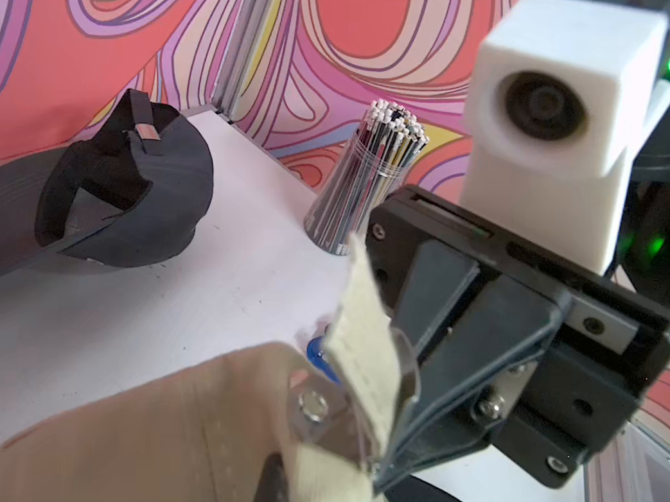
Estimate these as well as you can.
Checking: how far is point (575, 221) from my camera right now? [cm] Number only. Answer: 15
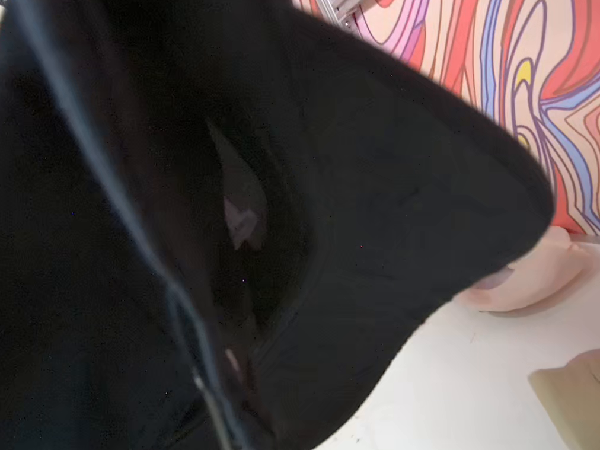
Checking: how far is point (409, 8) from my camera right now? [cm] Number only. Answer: 69
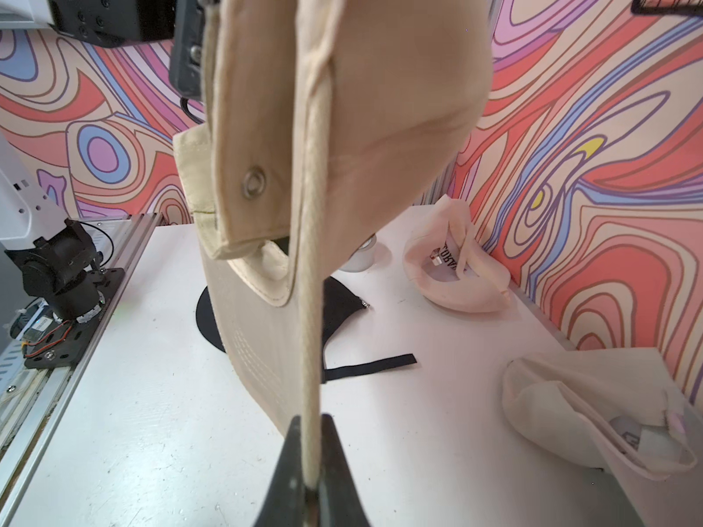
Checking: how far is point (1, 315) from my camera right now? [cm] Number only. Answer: 42
